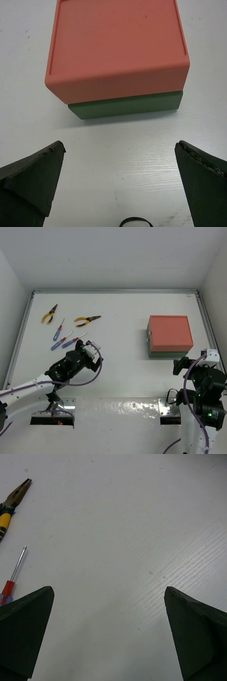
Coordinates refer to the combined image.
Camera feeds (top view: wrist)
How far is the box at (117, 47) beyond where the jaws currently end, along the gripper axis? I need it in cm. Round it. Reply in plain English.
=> Counting only the direction the gripper points, the box at (117, 47) is ahead of the jaw tips by 16 cm.
